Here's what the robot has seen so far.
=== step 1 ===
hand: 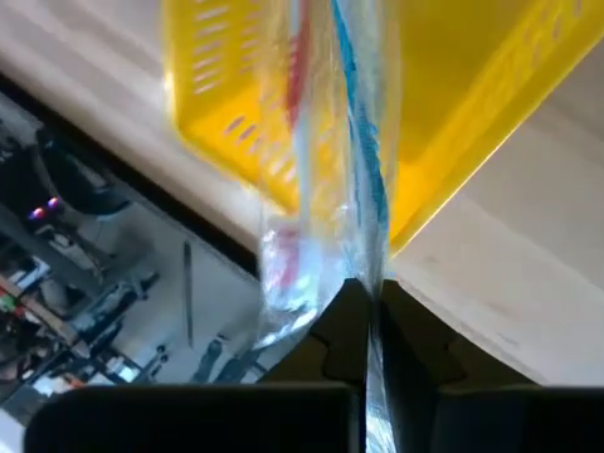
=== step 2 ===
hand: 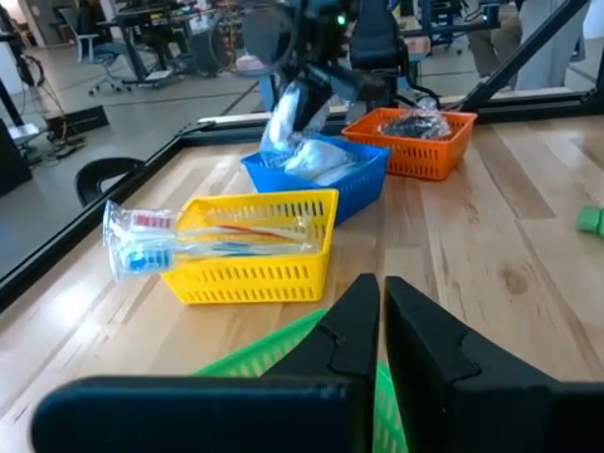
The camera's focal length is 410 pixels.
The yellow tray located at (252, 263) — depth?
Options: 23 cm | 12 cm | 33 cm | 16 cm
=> 33 cm
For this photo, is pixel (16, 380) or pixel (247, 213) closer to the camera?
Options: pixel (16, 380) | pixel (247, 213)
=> pixel (16, 380)
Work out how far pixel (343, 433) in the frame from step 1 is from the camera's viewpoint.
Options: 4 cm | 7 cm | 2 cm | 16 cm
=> 4 cm
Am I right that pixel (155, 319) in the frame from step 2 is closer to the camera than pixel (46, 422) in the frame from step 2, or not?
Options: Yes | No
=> No
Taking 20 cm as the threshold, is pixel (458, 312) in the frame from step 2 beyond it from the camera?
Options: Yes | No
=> Yes
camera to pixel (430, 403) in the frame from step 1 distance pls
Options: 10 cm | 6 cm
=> 6 cm
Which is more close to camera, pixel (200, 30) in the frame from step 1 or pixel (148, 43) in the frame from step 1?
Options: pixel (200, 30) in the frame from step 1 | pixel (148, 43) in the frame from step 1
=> pixel (200, 30) in the frame from step 1
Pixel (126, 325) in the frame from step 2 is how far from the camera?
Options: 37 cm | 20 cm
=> 37 cm
